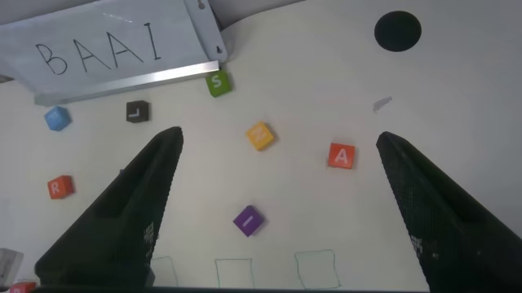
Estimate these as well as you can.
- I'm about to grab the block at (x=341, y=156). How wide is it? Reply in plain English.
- Close to 0.032 meters.
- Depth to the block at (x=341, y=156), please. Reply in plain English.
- 0.337 meters or so.
